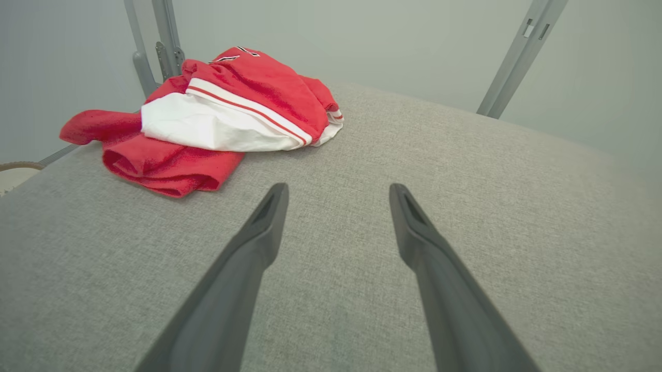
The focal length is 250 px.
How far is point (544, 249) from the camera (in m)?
0.200
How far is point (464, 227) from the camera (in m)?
0.208
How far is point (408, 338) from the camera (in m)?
0.150
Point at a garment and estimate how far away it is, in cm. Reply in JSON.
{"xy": [251, 107], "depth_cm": 25.7}
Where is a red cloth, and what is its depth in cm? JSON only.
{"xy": [176, 169], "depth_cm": 20.2}
